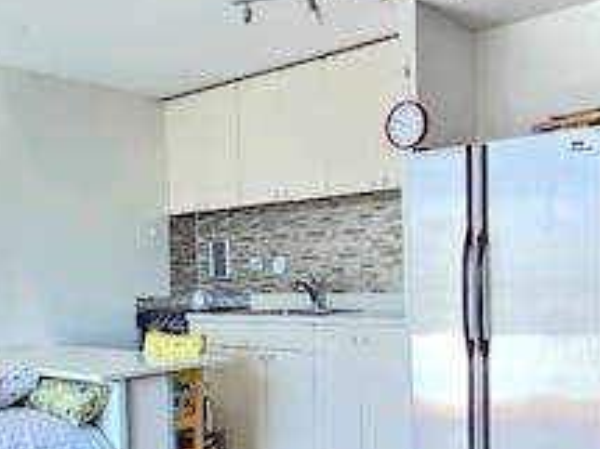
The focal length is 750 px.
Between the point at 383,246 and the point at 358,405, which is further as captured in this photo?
the point at 383,246

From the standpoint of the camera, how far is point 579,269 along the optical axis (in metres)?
3.01

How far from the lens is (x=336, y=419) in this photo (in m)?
3.88

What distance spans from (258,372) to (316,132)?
140 centimetres

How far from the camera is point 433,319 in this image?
3.37m

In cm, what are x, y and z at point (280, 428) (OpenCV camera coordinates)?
(-12, 115, 411)

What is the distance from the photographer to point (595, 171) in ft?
9.85

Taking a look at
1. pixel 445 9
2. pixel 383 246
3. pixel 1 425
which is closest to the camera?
pixel 1 425

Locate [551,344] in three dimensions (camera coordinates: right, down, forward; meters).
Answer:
(0.99, 0.49, 3.05)

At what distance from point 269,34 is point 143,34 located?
24.9 inches

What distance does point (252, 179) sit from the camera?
4.66 meters

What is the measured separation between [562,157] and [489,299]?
63cm

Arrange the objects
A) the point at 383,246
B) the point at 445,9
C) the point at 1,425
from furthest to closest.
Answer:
the point at 383,246 > the point at 445,9 > the point at 1,425

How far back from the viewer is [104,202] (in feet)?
15.6

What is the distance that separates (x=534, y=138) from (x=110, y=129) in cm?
274

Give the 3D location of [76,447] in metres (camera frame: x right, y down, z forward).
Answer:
(-0.91, 0.91, 2.93)

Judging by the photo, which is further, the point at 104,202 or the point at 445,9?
the point at 104,202

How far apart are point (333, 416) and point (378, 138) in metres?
1.49

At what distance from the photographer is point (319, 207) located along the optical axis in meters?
4.79

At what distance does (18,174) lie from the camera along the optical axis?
14.1ft

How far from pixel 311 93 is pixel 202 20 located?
0.90 meters

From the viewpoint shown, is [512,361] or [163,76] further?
[163,76]

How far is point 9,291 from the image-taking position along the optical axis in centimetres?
415
